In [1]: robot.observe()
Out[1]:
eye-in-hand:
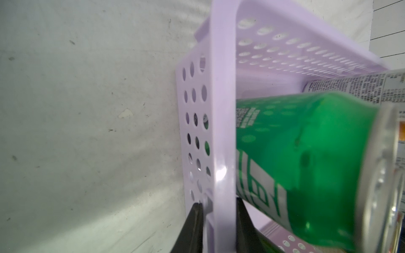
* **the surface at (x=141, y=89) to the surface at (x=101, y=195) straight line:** 8 cm.
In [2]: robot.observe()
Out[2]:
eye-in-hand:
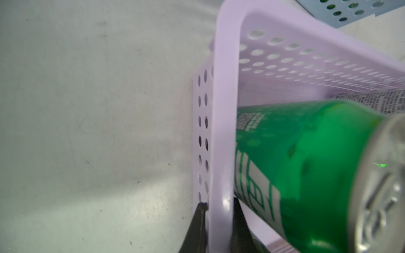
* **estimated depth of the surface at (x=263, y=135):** 7 cm.
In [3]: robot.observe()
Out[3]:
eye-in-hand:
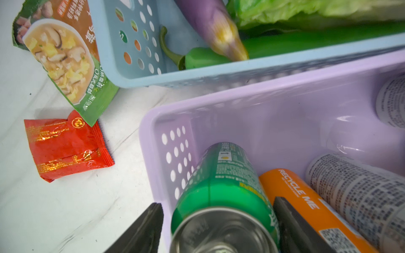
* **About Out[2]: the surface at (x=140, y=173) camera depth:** 12 cm.
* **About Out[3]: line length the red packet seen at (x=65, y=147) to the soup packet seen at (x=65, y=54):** 10 cm.
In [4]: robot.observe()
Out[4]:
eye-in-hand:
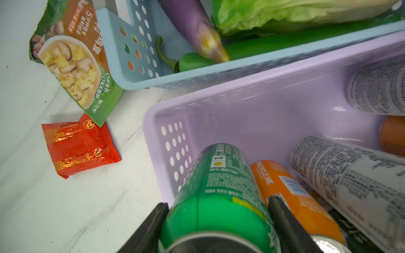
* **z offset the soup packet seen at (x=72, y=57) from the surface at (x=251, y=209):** 13 cm.
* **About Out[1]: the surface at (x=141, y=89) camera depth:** 11 cm.
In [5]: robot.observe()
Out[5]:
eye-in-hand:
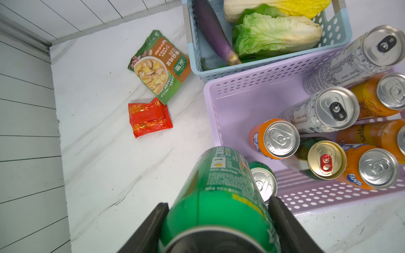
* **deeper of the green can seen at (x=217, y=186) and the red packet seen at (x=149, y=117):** The red packet.
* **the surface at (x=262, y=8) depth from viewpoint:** 26 cm.
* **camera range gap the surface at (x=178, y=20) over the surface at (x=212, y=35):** 7 cm.
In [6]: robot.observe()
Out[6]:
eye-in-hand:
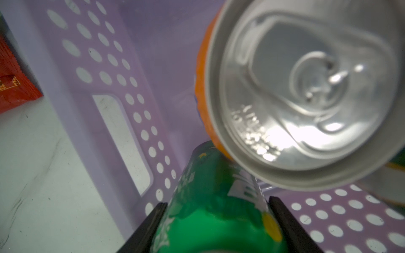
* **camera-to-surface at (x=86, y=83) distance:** 8 cm.
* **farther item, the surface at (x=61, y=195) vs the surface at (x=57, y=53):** The surface at (x=61, y=195).
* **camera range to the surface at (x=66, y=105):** 7 cm.
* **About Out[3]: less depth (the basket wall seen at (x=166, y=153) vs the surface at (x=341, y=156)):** The basket wall seen at (x=166, y=153).
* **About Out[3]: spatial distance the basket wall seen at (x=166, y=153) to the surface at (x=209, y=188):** 6 cm.
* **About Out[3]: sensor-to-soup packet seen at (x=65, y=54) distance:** 17 cm.
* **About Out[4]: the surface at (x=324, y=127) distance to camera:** 18 cm.
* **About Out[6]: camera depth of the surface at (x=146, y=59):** 14 cm.
